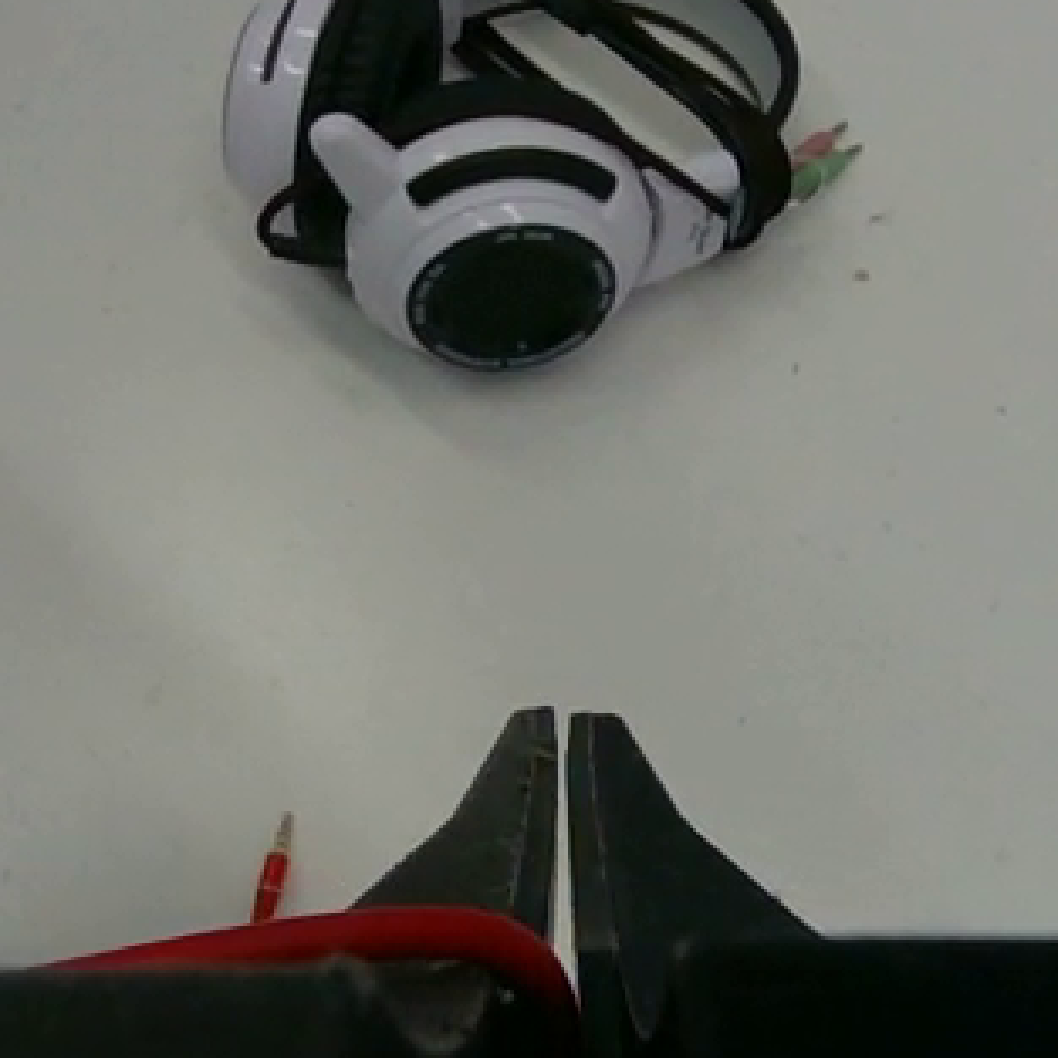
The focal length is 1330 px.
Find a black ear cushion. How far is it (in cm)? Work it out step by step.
Location: (488, 96)
Opposite edges: (393, 111), (606, 111)
Apparent size = 606 - 393 = 213 px
Actual size ≈ 6.4 cm
Distance from the camera = focal length * actual size / apparent size = 1330 * 6.4 / 213 = 40.0 cm
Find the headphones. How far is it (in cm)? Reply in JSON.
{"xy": [400, 140], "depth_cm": 38.8}
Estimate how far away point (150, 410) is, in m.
0.453
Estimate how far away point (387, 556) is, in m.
0.435
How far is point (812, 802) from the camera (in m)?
0.407
